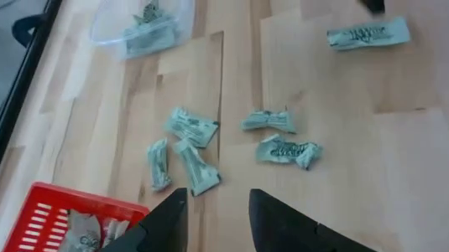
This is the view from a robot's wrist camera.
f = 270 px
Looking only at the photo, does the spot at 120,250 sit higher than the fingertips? No.
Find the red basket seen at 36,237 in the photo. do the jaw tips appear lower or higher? The jaw tips are higher in the photo.
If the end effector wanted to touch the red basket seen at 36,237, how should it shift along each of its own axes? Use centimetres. Go 17.1 cm left, 11.9 cm down and 13.1 cm forward.
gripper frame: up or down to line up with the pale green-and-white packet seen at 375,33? It's up.
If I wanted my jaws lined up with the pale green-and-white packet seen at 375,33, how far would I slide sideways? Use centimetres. My estimate is 14.8 cm right.
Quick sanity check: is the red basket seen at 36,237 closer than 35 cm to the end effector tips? Yes
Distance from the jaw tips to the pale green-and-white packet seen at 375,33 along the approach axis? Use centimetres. Around 16.1 cm to go.
